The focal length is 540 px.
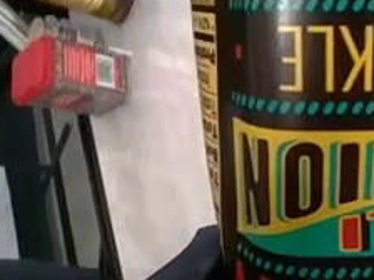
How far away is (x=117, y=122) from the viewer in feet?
1.826

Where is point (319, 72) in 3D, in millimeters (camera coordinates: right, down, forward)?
(16, -8, 65)

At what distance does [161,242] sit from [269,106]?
41.9 centimetres

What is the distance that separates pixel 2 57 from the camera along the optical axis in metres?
0.717

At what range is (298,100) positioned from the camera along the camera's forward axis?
0.067m

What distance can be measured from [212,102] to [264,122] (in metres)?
0.011

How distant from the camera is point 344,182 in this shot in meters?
0.068

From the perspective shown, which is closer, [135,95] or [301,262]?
[301,262]

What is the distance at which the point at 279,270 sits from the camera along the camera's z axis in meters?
0.074

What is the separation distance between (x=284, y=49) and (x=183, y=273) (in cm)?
3.8

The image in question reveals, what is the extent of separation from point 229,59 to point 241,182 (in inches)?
0.67

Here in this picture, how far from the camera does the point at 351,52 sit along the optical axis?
63 mm

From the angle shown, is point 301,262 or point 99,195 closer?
point 301,262

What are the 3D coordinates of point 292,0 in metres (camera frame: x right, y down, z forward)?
(0.013, -0.017, 0.064)

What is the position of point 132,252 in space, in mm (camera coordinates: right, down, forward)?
(-46, 102, 509)

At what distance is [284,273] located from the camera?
74mm

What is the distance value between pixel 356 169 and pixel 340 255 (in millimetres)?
12

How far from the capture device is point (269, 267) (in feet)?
0.246

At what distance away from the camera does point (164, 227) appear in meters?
0.477

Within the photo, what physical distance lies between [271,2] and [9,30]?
58.1 centimetres
